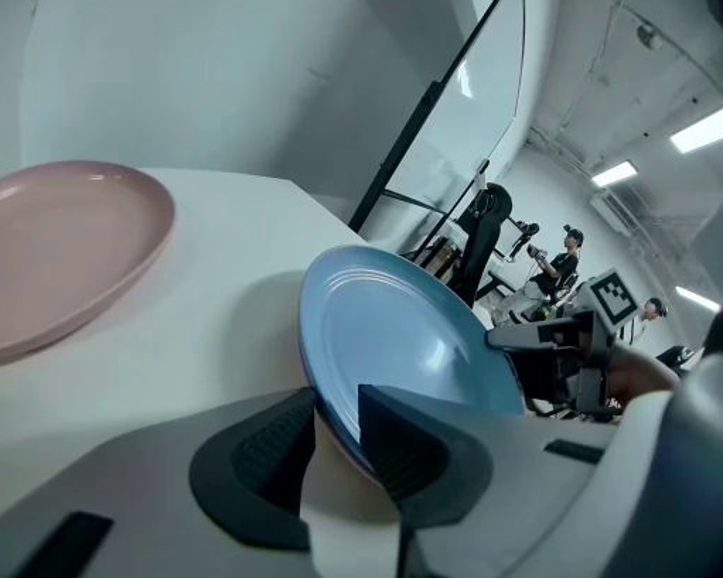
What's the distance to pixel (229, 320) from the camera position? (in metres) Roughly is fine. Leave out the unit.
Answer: 0.15
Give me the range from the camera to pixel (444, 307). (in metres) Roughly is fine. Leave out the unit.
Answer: 0.24
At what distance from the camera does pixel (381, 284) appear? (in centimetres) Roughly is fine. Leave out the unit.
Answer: 20
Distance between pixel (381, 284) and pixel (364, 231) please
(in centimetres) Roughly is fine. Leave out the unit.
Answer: 129
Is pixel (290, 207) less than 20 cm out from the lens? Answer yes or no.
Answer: no
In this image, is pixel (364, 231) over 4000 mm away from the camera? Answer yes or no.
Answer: no
